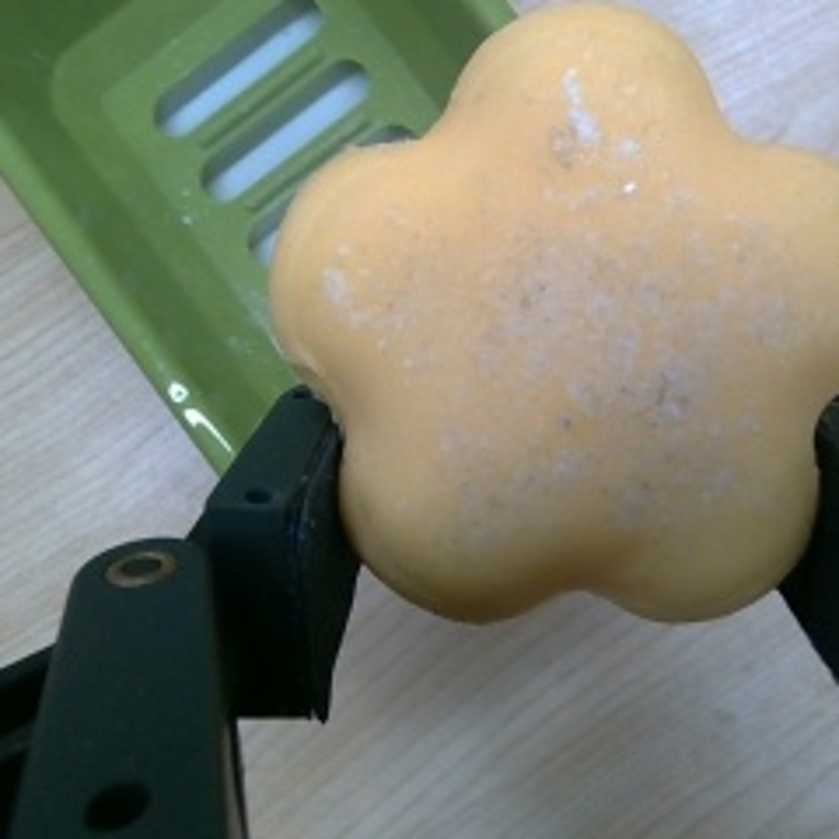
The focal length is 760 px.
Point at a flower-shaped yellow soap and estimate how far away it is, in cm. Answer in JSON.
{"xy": [589, 281], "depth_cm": 7.5}
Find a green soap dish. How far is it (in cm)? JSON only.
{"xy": [155, 113], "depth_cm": 16.1}
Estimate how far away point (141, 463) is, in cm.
17.2
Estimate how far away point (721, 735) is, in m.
0.170
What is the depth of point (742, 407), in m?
0.077
